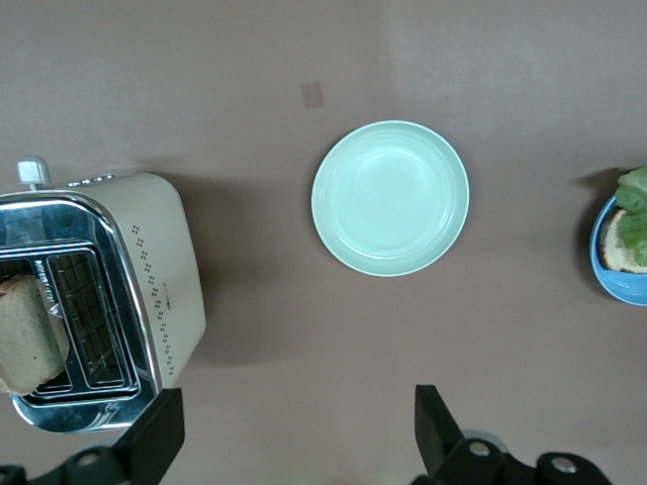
[request] Work out how much the end effector should move sideways and vertically to point at the blue plate seen at (391, 187). [inches]
[reply] right by 3.7, up by 4.3
[request] Work out how much the end effector should move sideways and vertically to point at the toaster. [inches]
[reply] left by 7.2, up by 2.0
[request] how far ahead along the gripper direction is the blue plate seen at (391, 187)
[inches] Digits only.
[reply] 13.8
[request] Side of the bread seen at (34, 346) with respect to the end effector: left or right?
[reply] left
[request] How far must the end effector move forward until its tips are level with the bread seen at (34, 346) in inches? Digits only.
[reply] 7.5
